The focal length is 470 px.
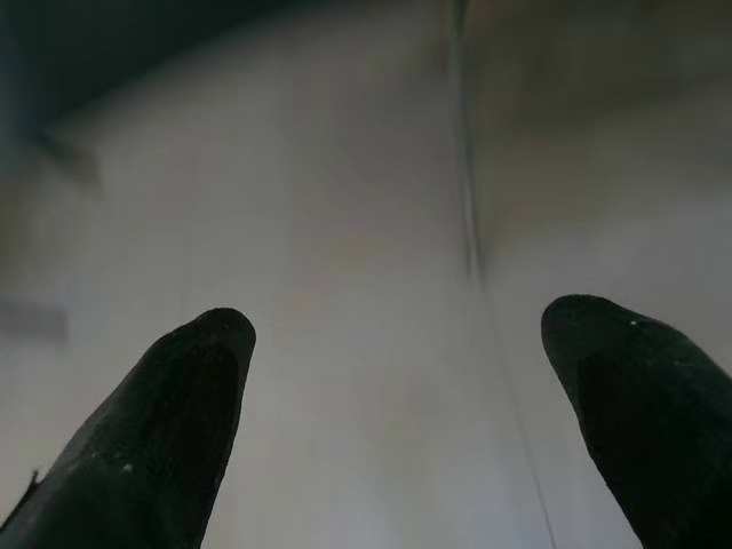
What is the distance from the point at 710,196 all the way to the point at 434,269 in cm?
48.4

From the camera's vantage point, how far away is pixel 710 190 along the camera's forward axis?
0.808 m

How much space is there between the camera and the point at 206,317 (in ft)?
0.298

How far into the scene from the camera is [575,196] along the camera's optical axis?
842mm

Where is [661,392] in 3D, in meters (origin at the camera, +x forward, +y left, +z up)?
(0.065, -0.040, -0.017)

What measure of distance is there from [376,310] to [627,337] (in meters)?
0.833

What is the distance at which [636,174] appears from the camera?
0.831 meters

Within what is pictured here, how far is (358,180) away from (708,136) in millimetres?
626

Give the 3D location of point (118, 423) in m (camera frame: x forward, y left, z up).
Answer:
(0.061, 0.032, -0.020)

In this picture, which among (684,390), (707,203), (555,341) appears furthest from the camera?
(707,203)

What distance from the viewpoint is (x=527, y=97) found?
87.1 cm

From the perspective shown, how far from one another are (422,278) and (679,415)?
815 mm

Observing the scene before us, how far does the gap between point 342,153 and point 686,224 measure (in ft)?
2.133

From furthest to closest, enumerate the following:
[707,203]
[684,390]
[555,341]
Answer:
[707,203], [555,341], [684,390]

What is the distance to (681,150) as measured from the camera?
32.39 inches

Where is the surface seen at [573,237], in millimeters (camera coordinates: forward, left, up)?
(834, -359, 57)

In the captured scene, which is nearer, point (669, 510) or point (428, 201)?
point (669, 510)

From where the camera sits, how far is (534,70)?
0.871 metres

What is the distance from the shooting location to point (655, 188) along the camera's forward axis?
825mm

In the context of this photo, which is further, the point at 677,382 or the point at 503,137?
the point at 503,137

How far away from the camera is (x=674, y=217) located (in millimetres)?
815

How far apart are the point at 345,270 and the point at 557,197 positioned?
418mm

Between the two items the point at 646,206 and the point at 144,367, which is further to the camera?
the point at 646,206
